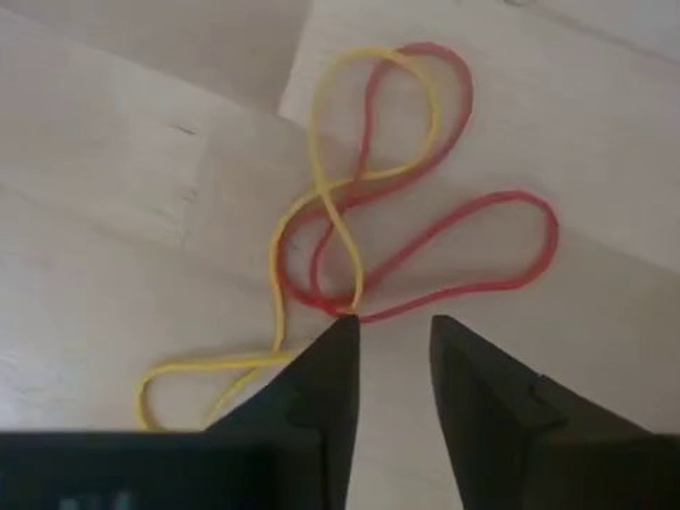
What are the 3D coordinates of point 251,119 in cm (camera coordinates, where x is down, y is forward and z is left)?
(-3.5, 12.1, 2.3)

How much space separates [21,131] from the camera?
12.9 centimetres

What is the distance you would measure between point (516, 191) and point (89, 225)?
12.1 cm

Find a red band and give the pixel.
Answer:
(472, 242)

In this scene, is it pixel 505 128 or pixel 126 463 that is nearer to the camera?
pixel 126 463

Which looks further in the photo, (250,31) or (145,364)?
(145,364)

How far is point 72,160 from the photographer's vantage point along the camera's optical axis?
13.0cm

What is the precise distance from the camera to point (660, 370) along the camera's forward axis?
132mm

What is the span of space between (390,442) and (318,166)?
0.092 metres

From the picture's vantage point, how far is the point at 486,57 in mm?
110

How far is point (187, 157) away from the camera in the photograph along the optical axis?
127mm

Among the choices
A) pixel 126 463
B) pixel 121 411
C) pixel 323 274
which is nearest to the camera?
pixel 126 463

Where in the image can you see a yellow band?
(330, 184)

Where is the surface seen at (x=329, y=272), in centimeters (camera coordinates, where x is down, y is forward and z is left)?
(0.5, 13.3, 0.3)

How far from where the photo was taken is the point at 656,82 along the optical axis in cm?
10.8

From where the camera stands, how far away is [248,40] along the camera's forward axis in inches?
4.53

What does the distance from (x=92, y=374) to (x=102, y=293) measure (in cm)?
3.1

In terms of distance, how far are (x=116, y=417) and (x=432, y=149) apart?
5.34 inches

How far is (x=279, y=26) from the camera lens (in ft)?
0.372
